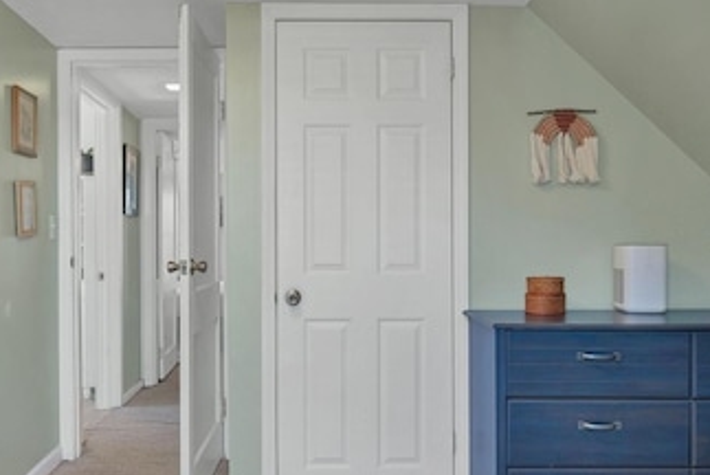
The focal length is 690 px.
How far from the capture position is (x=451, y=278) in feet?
9.37

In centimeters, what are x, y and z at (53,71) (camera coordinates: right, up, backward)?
(-149, 81, -332)

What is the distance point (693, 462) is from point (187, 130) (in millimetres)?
2140

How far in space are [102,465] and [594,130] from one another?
278 centimetres

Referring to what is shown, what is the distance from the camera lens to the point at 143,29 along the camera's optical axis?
121 inches

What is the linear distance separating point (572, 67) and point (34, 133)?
2.33 m

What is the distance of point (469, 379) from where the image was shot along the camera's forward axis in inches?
112

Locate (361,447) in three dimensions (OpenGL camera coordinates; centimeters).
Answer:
(2, -87, -282)

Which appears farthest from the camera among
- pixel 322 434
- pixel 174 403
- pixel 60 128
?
pixel 174 403

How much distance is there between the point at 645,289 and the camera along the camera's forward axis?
2672 millimetres

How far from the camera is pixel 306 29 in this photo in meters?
2.83

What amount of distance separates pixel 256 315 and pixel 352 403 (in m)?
0.54

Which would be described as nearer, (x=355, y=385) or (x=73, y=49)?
(x=355, y=385)

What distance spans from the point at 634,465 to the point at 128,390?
11.8 ft

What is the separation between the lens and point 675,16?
2.29m

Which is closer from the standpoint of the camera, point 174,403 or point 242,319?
point 242,319

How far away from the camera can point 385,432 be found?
2.83m

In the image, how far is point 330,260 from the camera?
2.83m

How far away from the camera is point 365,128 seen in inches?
112

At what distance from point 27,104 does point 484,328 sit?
2138mm

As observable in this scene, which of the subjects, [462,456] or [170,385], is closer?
[462,456]

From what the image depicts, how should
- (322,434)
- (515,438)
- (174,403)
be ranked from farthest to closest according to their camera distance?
(174,403) > (322,434) > (515,438)

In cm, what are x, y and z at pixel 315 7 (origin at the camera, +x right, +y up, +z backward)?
(-17, 93, -282)
